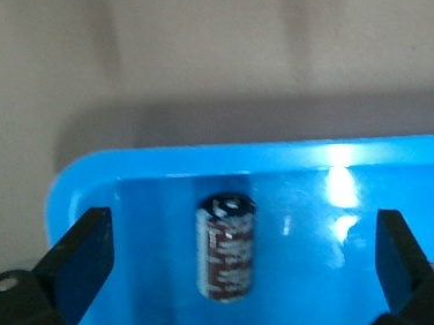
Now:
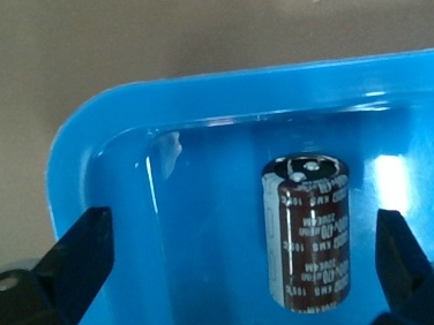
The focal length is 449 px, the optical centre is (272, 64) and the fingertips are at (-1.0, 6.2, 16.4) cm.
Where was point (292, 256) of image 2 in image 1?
[212, 265]
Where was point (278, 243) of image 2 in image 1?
[204, 256]
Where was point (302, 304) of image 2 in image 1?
[218, 297]
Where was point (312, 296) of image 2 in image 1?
[224, 292]
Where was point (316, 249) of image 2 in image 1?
[229, 262]
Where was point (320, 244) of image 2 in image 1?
[231, 259]
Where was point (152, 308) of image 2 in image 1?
[115, 295]
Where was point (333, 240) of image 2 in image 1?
[240, 256]
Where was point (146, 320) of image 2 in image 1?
[110, 304]
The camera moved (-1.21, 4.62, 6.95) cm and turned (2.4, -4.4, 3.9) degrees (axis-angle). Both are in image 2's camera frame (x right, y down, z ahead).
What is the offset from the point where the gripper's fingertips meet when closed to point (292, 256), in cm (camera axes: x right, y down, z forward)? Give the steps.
In image 1: (212, 265)
Lens distortion: small
With the camera's turn undone = (212, 265) rotated by (-2.4, 4.4, -3.9) degrees = (261, 289)
Disparity in y = 289 - 256 = 33 px
Pixels from centre = 289 - 64 = 225 px
Depth = (focal length * move down - pixels from centre * move ahead) / disparity = (449 * 4.62 - 225 * 6.95) / 33 = (2074.38 - 1563.75) / 33 = 510.63 / 33 = 15.5 cm
Right of the camera = (x - centre x) * depth / focal length = (292 - 272) * 15.5 / 449 = 0.7 cm
Down from the camera = (y - centre y) * depth / focal length = (256 - 64) * 15.5 / 449 = 6.6 cm
From the fingertips = (right, down, depth) - fingertips = (0.7, 6.6, 15.5) - (-1.0, 6.2, 16.4) = (1.7, 0.4, -0.9) cm
Would the fingertips close on that exact spot? yes
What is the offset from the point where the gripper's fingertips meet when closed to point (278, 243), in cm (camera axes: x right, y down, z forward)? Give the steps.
In image 1: (204, 256)
Lens distortion: small
With the camera's turn undone = (204, 256) rotated by (-2.4, 4.4, -3.9) degrees = (252, 280)
Disparity in y = 280 - 243 = 37 px
Pixels from centre = 280 - 64 = 216 px
Depth = (focal length * move down - pixels from centre * move ahead) / disparity = (449 * 4.62 - 216 * 6.95) / 37 = (2074.38 - 1501.2) / 37 = 573.18 / 37 = 15.5 cm
Right of the camera = (x - centre x) * depth / focal length = (278 - 272) * 15.5 / 449 = 0.2 cm
Down from the camera = (y - centre y) * depth / focal length = (243 - 64) * 15.5 / 449 = 6.2 cm
From the fingertips = (right, down, depth) - fingertips = (0.2, 6.2, 15.5) - (-1.0, 6.2, 16.4) = (1.2, 0.0, -0.9) cm
Would the fingertips close on that exact spot? yes
